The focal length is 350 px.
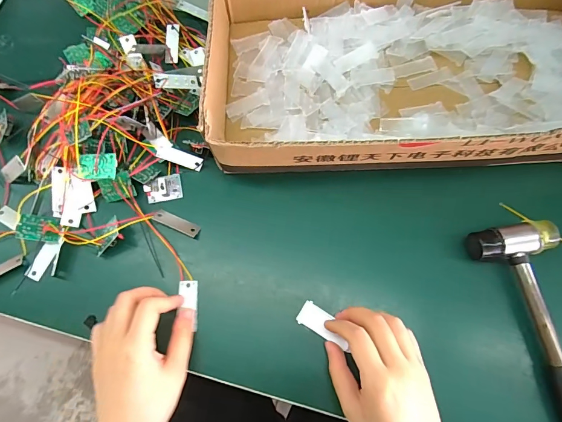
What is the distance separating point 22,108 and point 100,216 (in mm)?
159

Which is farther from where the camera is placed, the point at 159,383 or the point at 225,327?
the point at 225,327

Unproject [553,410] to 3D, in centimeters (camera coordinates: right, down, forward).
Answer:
(22.3, 16.2, 28.7)

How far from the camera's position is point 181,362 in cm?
29.2

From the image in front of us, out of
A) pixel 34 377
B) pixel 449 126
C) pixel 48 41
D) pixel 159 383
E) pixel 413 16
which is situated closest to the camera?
pixel 159 383

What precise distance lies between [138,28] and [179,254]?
283 millimetres

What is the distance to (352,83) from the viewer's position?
0.385m

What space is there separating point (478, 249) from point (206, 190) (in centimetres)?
26.6

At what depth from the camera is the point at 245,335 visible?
323 mm

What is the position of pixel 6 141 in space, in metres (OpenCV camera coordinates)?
(-0.304, -0.077, 0.389)

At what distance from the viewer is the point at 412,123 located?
364mm

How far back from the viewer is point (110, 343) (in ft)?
0.922

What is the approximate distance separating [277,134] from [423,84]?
0.583 ft

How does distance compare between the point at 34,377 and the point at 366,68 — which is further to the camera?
the point at 34,377

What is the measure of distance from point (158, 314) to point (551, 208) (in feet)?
1.260

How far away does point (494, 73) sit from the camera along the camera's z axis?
0.387 metres

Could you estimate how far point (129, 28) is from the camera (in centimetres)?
42.0

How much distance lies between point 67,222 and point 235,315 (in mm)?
192

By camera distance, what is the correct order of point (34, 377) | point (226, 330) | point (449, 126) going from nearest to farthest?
point (226, 330) → point (449, 126) → point (34, 377)

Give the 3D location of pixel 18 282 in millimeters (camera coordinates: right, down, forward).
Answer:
(-256, 70, 342)

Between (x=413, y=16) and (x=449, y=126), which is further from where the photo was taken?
(x=413, y=16)

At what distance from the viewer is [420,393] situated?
0.882 ft

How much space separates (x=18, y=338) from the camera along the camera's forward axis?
40.30 inches
